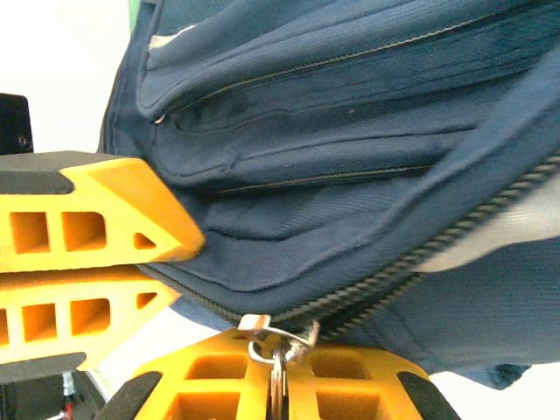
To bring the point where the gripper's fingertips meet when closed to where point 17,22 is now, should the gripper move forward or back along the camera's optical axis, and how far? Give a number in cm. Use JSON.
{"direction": "forward", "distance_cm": 48.2}

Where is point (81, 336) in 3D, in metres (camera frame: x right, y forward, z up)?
(-0.047, 0.080, -0.030)

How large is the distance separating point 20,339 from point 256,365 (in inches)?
2.12

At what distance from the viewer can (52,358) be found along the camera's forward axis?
7.9 centimetres

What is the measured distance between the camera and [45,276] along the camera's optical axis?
3.04 inches

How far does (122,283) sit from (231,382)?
0.120 ft

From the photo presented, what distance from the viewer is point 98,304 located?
8.5 cm

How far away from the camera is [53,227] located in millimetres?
72

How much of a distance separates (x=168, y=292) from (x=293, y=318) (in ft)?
0.110

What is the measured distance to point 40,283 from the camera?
75 millimetres

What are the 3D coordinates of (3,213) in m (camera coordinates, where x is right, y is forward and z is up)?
(-0.056, 0.068, -0.001)

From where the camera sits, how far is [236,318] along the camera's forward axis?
0.244 feet

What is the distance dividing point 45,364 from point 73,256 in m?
0.027

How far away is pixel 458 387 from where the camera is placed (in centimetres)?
16.3

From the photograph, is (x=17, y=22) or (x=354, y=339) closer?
(x=354, y=339)

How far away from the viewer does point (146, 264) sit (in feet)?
0.274

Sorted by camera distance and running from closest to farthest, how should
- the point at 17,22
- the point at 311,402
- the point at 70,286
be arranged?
1. the point at 311,402
2. the point at 70,286
3. the point at 17,22

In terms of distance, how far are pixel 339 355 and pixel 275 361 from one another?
0.55 inches

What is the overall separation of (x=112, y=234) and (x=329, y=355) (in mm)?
55

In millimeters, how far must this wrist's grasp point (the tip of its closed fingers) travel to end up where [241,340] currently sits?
21

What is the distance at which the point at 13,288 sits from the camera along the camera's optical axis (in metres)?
0.073

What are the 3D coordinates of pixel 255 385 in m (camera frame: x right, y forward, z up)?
(-0.005, 0.060, -0.031)

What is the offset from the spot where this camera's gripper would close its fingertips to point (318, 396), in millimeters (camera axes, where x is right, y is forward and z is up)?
(5, -35, 3)

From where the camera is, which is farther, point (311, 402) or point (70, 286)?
point (70, 286)

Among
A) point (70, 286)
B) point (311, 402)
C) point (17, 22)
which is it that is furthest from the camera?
point (17, 22)

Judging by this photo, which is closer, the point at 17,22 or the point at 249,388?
the point at 249,388
